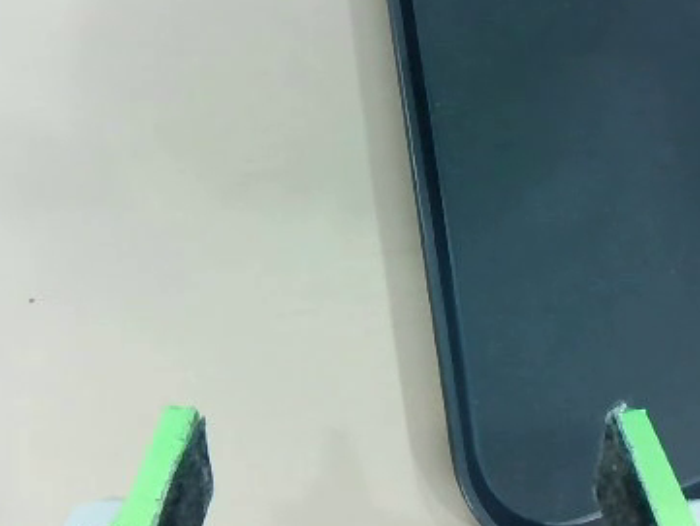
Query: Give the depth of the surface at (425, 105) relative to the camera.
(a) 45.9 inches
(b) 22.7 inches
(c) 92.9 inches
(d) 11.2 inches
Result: (d)
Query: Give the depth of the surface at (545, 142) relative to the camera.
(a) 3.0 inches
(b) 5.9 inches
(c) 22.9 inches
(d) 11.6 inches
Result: (d)
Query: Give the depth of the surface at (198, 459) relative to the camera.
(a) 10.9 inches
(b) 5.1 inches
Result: (b)
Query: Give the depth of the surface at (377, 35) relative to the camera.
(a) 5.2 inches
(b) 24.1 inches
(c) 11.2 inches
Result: (c)
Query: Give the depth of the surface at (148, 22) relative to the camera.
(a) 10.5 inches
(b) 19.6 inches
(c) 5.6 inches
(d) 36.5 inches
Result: (a)
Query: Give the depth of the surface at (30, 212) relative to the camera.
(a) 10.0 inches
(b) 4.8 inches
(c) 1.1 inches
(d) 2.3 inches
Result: (a)
